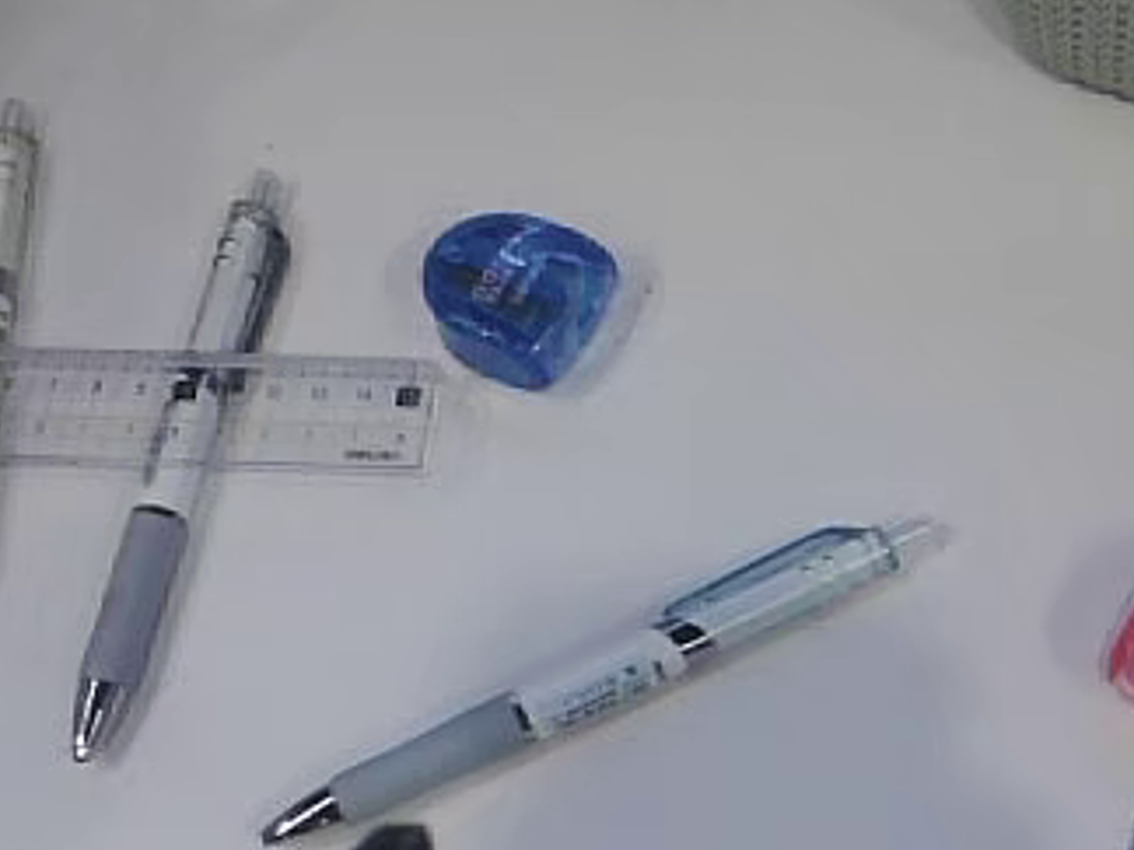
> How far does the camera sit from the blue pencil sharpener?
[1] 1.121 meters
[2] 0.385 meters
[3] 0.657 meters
2
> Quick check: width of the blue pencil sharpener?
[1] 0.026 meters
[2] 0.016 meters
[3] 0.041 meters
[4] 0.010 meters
3
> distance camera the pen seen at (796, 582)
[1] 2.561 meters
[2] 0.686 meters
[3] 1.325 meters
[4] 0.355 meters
4
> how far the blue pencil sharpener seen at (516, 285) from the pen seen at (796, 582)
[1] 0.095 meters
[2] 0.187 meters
1
